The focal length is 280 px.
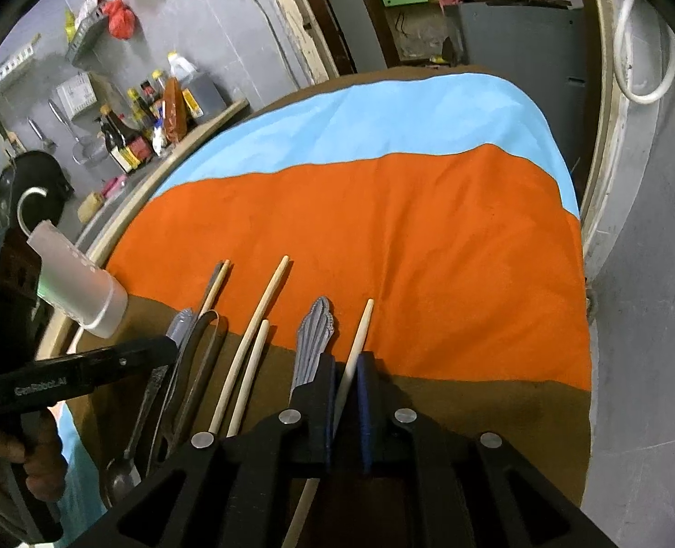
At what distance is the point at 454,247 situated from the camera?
0.14 m

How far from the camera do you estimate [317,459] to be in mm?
61

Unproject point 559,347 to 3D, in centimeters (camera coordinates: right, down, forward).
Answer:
(9.9, 3.1, 9.3)

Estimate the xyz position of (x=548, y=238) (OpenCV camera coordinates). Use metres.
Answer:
(0.117, -0.022, 0.125)

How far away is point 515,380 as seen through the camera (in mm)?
92

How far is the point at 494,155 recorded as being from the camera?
0.16 m

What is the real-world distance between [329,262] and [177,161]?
551mm

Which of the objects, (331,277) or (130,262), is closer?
(331,277)

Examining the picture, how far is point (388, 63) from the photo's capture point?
1.39 metres

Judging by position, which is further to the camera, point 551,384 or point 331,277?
point 331,277

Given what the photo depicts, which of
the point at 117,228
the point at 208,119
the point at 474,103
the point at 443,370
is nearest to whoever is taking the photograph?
the point at 443,370

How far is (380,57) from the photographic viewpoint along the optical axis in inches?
53.94

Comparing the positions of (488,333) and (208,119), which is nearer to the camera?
(488,333)

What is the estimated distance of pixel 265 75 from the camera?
58.1 cm

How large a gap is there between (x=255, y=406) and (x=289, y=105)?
37.1 cm

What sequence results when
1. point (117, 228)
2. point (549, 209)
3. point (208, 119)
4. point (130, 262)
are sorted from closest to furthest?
point (549, 209)
point (130, 262)
point (117, 228)
point (208, 119)

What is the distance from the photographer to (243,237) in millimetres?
203

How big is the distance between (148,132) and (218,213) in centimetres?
77.6

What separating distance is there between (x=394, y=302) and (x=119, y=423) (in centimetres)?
20.7

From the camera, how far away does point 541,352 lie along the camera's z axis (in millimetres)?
94

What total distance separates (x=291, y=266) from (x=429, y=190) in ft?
0.32

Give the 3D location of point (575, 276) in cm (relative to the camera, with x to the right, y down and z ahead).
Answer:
(13.0, -0.1, 11.4)

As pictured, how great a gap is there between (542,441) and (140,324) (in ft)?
0.92
